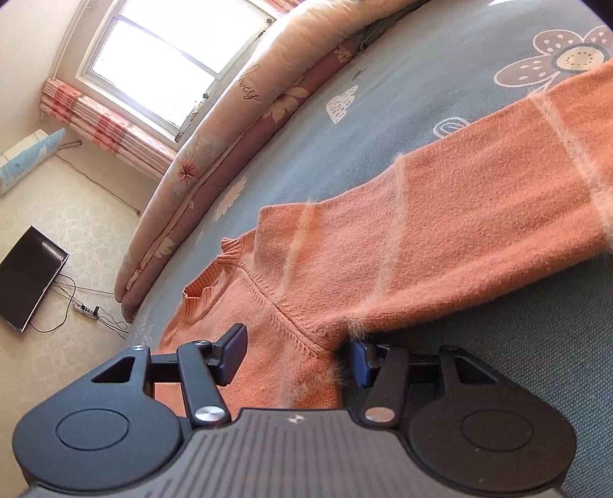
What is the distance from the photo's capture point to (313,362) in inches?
5.56

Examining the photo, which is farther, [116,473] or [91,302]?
[91,302]

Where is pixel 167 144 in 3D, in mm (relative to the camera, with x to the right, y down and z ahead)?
(-1270, -987, 2335)

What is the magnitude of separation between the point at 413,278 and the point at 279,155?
467 millimetres

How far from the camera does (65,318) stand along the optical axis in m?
1.434

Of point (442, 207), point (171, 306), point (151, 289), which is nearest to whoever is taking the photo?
point (442, 207)

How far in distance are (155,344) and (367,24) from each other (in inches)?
35.32

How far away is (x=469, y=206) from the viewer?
13.0 cm

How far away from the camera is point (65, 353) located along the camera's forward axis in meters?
1.312

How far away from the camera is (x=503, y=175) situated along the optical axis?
4.77 inches

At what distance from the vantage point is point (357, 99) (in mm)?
379

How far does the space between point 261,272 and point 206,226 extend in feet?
1.748

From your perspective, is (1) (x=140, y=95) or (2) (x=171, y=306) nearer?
(2) (x=171, y=306)

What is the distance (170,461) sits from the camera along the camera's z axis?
1.52 inches

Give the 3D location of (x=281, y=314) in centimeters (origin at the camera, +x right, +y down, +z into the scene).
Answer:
(-1.8, 4.5, 19.7)

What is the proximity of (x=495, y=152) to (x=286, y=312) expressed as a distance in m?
0.168

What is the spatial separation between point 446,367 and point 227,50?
2.576 meters

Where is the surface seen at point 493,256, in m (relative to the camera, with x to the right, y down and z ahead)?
(0.077, 0.002, 0.101)

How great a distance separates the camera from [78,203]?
1957 millimetres

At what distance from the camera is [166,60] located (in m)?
1.917

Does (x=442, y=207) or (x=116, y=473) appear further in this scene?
(x=442, y=207)

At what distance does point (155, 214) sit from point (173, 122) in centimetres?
185.5

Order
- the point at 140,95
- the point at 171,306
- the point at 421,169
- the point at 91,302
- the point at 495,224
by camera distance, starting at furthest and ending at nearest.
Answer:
1. the point at 140,95
2. the point at 91,302
3. the point at 171,306
4. the point at 421,169
5. the point at 495,224
